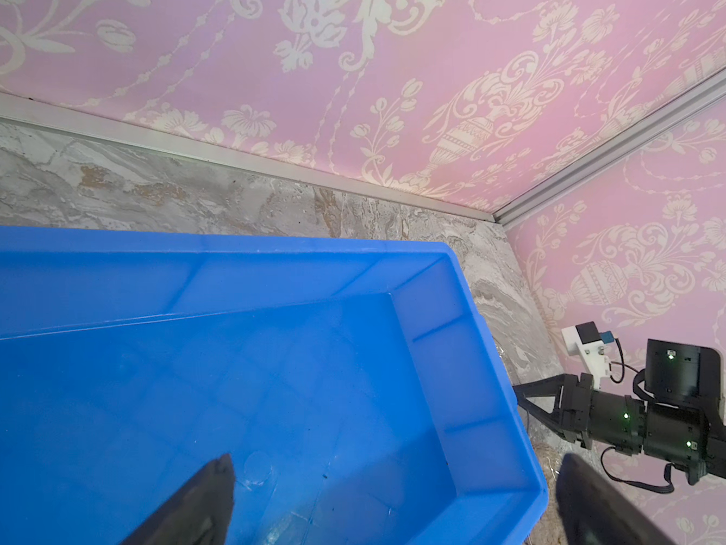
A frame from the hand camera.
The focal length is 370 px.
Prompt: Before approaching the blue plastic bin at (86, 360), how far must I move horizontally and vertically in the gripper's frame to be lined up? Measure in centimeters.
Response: left by 18 cm, down by 6 cm

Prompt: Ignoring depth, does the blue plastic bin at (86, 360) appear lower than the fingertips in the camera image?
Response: no

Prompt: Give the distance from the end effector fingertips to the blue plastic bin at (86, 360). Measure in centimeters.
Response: 22 cm

